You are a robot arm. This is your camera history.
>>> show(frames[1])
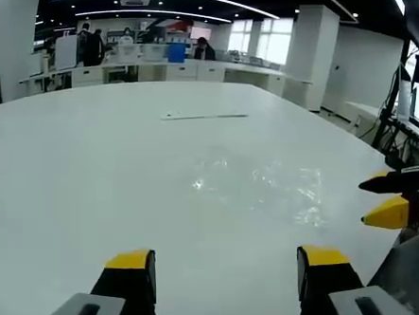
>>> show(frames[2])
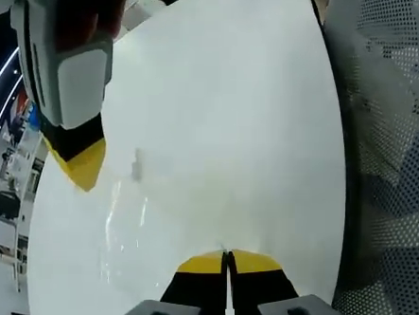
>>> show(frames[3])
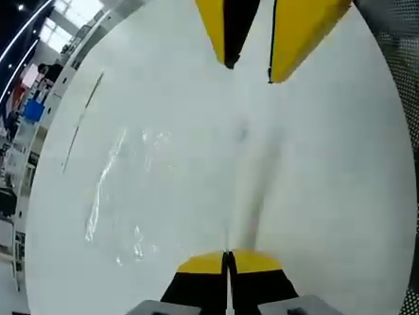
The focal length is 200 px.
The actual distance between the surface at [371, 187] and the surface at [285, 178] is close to 0.07 m.
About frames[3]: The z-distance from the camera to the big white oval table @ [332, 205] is 0.12 m.
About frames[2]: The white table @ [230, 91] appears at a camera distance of 0.25 m.
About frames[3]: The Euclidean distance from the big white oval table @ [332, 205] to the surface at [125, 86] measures 0.39 m.
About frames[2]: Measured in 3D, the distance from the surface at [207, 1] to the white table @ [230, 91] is 0.44 m.
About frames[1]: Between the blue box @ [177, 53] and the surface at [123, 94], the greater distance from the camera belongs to the blue box @ [177, 53].
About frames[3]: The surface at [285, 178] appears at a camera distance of 0.14 m.
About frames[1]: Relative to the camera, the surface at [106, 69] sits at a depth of 1.85 m.
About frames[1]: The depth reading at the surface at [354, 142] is 0.66 m.
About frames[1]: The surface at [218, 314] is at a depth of 0.16 m.
